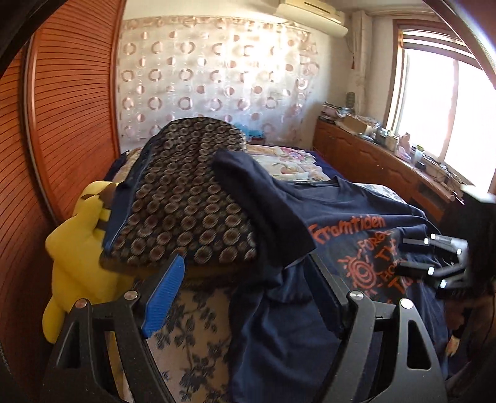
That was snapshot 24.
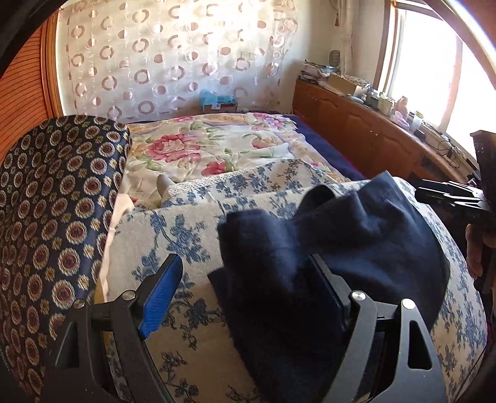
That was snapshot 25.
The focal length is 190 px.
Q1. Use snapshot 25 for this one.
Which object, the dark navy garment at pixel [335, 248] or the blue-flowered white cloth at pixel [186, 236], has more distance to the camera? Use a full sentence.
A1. Of the pair the dark navy garment at pixel [335, 248] and the blue-flowered white cloth at pixel [186, 236], the one farther out is the blue-flowered white cloth.

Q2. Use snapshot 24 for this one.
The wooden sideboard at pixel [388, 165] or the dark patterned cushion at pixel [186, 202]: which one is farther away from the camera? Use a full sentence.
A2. Of the wooden sideboard at pixel [388, 165] and the dark patterned cushion at pixel [186, 202], the more remote from the camera is the wooden sideboard.

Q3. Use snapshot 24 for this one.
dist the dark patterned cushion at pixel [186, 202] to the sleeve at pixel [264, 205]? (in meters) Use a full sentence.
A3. As the crow flies, the dark patterned cushion at pixel [186, 202] to the sleeve at pixel [264, 205] is 0.094 m.

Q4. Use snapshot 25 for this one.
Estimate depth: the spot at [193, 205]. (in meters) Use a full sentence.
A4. Measured from the camera, the spot at [193, 205] is 0.215 m away.

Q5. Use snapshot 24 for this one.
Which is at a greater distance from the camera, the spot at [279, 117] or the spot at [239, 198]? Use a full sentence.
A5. Of the spot at [279, 117] and the spot at [239, 198], the one farther from the camera is the spot at [279, 117].

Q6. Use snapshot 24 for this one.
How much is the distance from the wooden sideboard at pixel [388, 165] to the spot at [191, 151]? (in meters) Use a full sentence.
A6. Between the wooden sideboard at pixel [388, 165] and the spot at [191, 151], the distance is 1.650 m.

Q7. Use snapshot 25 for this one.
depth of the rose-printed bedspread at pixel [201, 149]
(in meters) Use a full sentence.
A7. Along the camera's viewing axis, the rose-printed bedspread at pixel [201, 149] is 0.865 m out.

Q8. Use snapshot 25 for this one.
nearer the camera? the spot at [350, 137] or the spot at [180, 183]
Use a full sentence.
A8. Between the spot at [350, 137] and the spot at [180, 183], the one that comes first in depth is the spot at [180, 183].

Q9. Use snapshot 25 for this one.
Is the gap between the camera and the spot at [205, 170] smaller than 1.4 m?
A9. yes

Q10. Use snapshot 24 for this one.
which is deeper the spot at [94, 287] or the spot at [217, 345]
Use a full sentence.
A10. Of the spot at [94, 287] and the spot at [217, 345], the camera is farther from the spot at [94, 287].

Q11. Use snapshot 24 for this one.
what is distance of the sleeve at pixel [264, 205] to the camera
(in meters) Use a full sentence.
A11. From where the picture was taken, the sleeve at pixel [264, 205] is about 0.220 m away.

